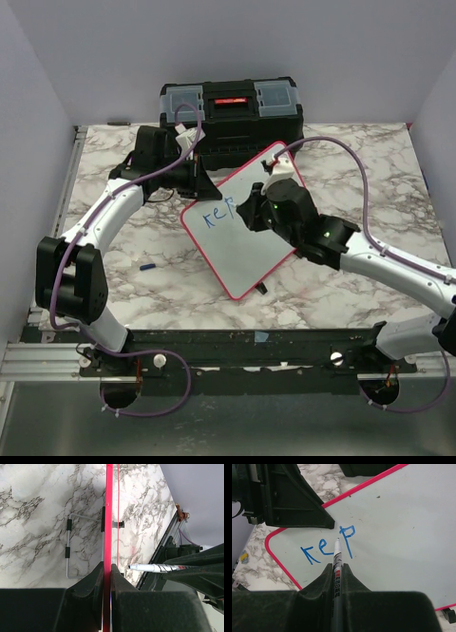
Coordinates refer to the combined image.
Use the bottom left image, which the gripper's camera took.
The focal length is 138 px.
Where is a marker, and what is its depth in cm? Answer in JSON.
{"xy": [157, 567], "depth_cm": 16.3}
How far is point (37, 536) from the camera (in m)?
0.277
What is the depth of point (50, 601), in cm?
3.3
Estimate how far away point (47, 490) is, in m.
0.293
